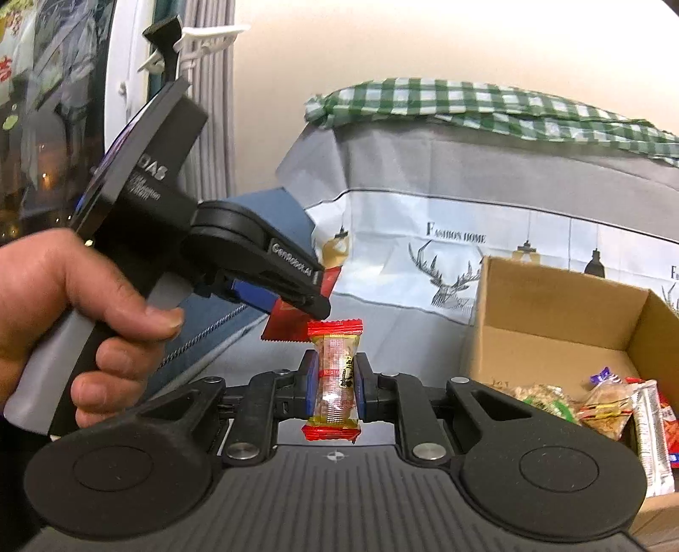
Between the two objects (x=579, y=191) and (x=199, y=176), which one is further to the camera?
(x=199, y=176)

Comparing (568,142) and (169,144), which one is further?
(568,142)

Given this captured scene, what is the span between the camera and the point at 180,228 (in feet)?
0.437

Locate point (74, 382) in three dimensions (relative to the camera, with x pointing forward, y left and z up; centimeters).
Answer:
(10.3, 12.1, -4.5)

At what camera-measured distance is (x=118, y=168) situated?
0.101m

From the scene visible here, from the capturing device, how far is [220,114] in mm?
892

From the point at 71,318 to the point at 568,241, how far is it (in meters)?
0.742

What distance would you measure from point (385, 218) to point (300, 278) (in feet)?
1.699

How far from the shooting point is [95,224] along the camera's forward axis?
0.110 meters

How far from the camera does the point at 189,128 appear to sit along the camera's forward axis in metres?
0.136

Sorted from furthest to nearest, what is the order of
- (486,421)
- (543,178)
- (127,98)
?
(127,98)
(543,178)
(486,421)

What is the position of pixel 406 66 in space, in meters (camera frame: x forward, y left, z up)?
(0.684, -0.185, 0.582)

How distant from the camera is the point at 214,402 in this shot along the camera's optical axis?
7.8cm

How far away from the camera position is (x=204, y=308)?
1.244 feet

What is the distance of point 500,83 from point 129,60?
112.5 cm

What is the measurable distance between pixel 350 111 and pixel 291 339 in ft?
1.836

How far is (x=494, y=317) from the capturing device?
1.367 ft

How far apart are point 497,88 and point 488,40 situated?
0.643ft

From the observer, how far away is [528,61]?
1.793 feet

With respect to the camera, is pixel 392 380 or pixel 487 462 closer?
pixel 487 462

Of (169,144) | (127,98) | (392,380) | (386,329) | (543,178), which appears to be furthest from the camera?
(127,98)

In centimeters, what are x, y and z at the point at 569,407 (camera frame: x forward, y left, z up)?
(23.2, -22.8, -12.0)

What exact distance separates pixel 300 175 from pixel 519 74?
625 millimetres
